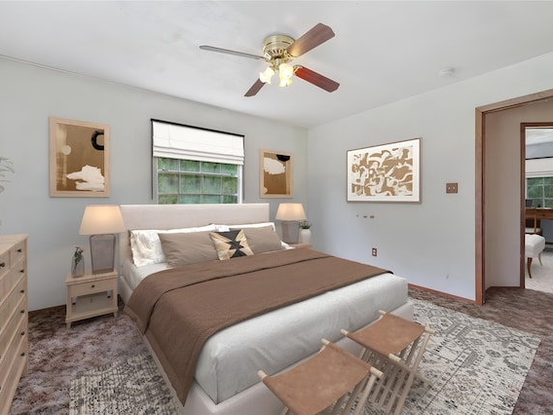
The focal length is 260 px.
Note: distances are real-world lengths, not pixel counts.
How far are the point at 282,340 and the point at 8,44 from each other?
3.46 meters

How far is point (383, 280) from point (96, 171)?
10.9 feet

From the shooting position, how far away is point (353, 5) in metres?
1.87

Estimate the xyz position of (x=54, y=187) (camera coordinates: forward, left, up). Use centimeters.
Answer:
(290, 239, 22)

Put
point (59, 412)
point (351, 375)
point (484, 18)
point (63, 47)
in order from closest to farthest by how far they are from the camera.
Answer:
point (351, 375) < point (59, 412) < point (484, 18) < point (63, 47)

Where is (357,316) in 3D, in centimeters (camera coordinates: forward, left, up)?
(187, -60, -79)

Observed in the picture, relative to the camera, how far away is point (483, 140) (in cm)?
293

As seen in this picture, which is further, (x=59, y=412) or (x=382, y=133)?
(x=382, y=133)

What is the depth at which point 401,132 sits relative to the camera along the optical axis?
365cm

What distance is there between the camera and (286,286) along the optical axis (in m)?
1.96

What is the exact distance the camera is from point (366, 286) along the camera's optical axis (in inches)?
81.2

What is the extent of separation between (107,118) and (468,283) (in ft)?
15.6

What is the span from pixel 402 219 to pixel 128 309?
3.46m

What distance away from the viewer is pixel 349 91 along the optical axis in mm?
3355

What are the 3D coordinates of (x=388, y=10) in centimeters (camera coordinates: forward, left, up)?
(190, -84, 147)

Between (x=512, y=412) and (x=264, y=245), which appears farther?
(x=264, y=245)

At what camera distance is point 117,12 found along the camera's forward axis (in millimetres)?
2011

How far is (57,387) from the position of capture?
1.80m

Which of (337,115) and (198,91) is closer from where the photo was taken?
(198,91)

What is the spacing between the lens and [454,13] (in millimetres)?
1927

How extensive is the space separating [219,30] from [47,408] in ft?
9.45

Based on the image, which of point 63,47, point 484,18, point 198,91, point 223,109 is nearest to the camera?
point 484,18

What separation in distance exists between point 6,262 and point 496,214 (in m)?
5.15
